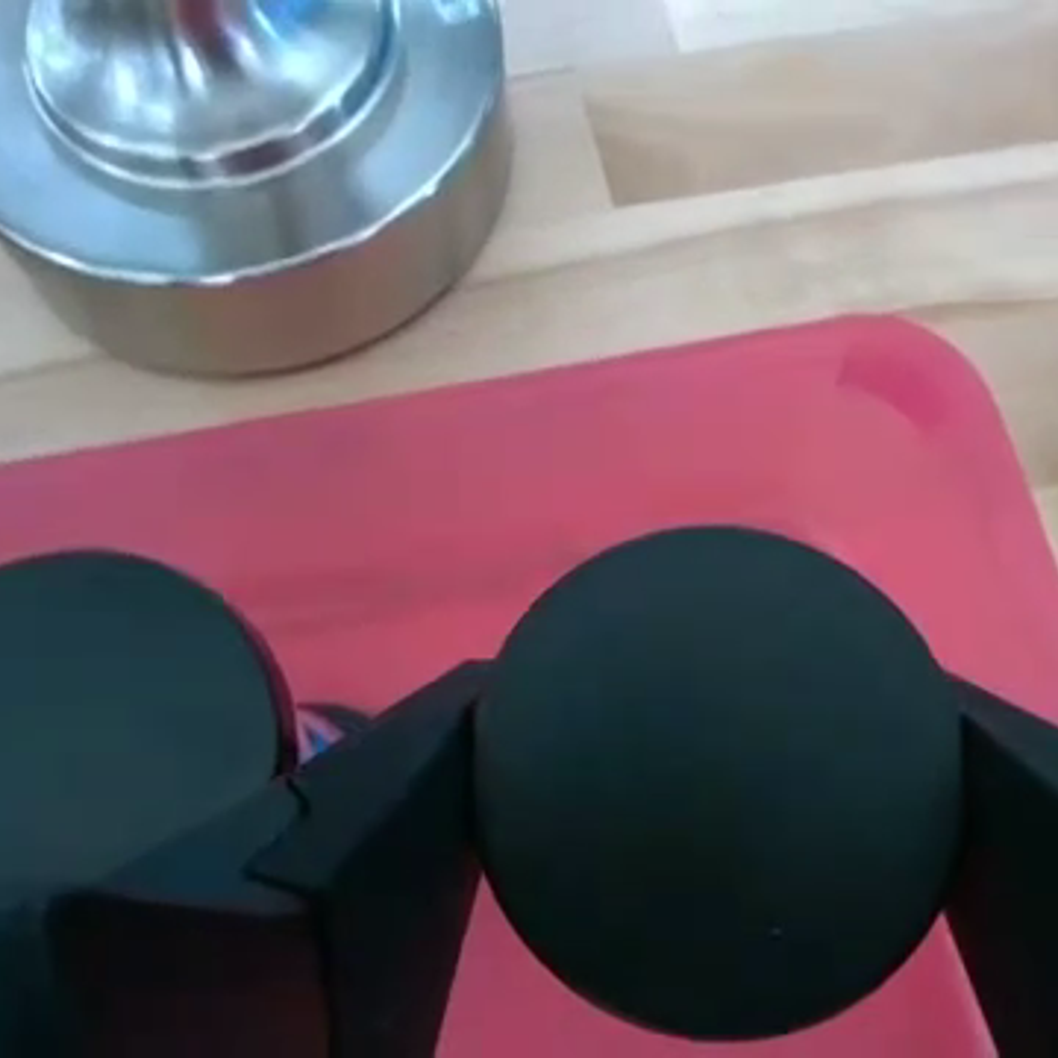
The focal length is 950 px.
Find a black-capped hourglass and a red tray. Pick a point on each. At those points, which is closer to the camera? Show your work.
Black-capped hourglass: pixel (715, 771), depth ≈ 8.3 cm
Red tray: pixel (950, 559), depth ≈ 16.7 cm
Compare the depths: 8.3 < 16.7
Answer: black-capped hourglass
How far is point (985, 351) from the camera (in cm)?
23.0
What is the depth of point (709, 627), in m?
0.087
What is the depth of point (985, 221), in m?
0.243
